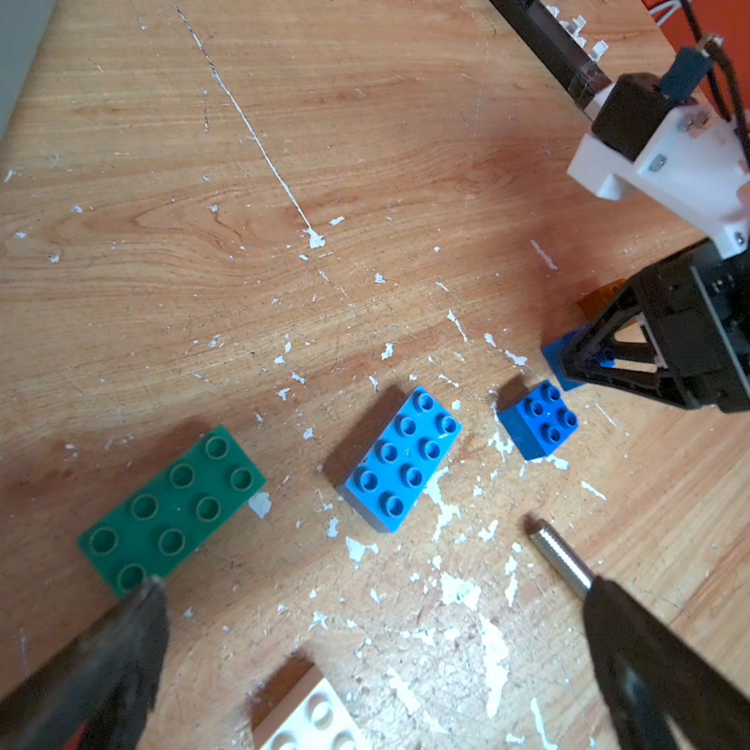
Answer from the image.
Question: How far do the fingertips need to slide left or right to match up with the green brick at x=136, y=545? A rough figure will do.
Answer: 0.09 meters to the left.

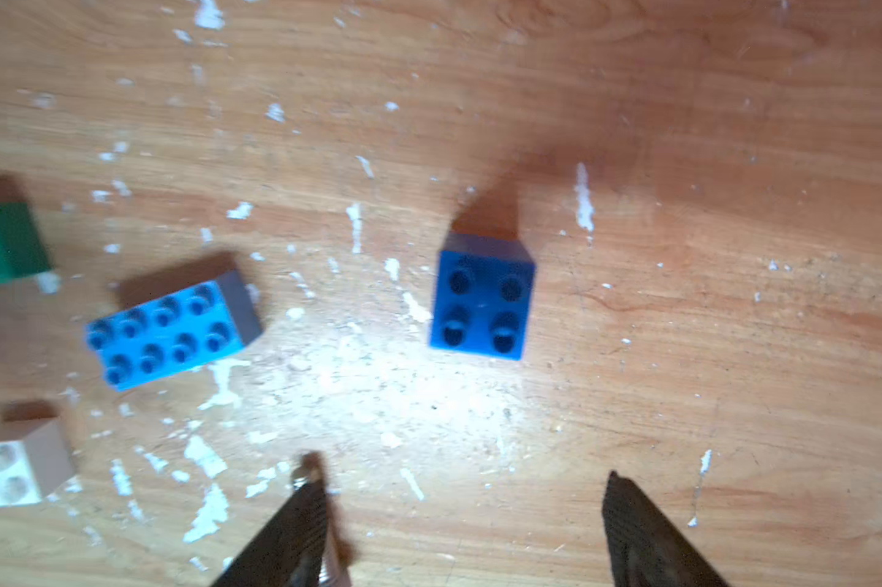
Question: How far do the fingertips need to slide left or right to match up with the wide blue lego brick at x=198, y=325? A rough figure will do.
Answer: 0.12 meters to the left.

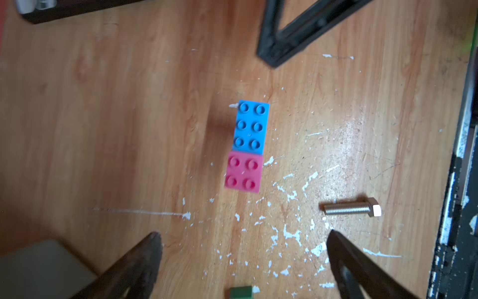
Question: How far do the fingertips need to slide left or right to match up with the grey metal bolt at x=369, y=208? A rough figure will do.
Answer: 0.17 meters to the right.

